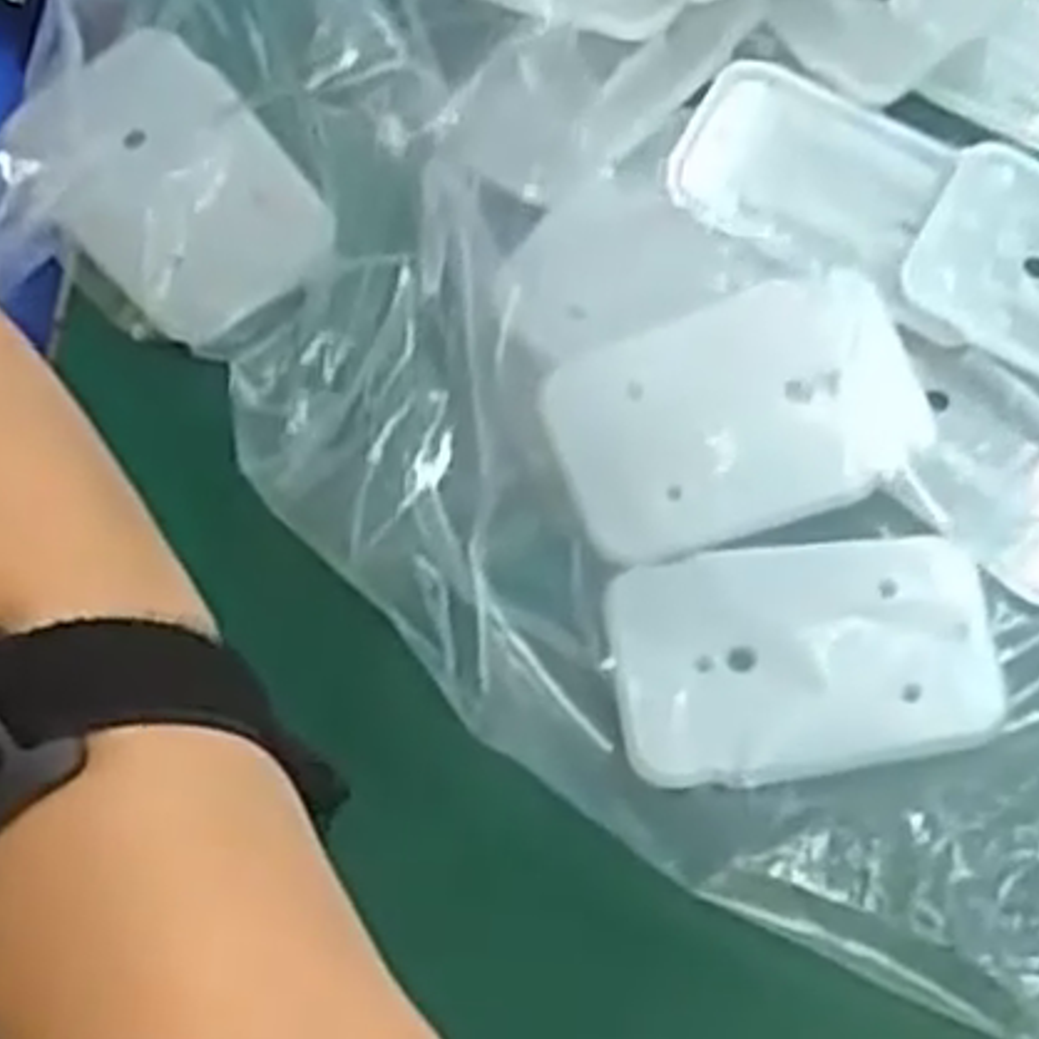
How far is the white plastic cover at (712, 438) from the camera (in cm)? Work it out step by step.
Opposite edges: (566, 486), (908, 353)
True size ~ 6.8 cm
Apparent size = sqrt((908 - 566)**2 + (486 - 353)**2) = 367 px
Focal length ~ 1740 px
Depth = focal length * true size / apparent size = 1740 * 6.8 / 367 = 32.2 cm
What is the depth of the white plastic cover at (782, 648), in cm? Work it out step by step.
Opposite edges: (615, 691), (991, 627)
True size ~ 6.9 cm
Apparent size = sqrt((991 - 615)**2 + (691 - 627)**2) = 381 px
Depth = focal length * true size / apparent size = 1740 * 6.9 / 381 = 31.5 cm
